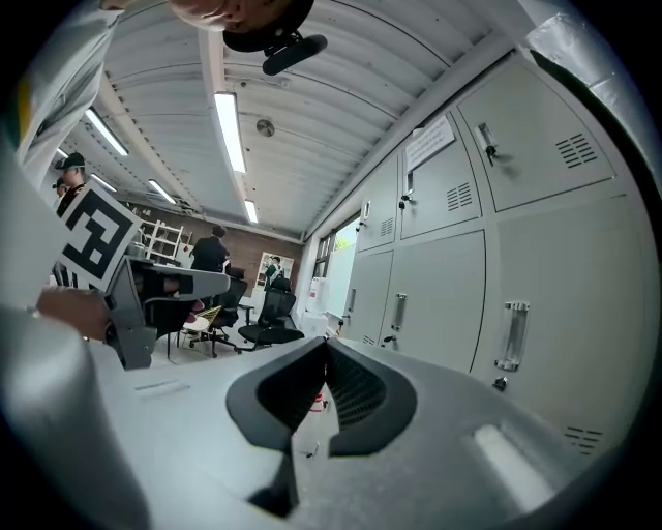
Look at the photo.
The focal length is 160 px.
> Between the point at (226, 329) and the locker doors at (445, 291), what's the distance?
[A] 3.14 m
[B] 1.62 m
[A]
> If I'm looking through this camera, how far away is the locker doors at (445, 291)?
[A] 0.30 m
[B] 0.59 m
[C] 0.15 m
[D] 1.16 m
[A]
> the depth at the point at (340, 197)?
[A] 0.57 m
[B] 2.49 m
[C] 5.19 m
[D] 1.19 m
[B]
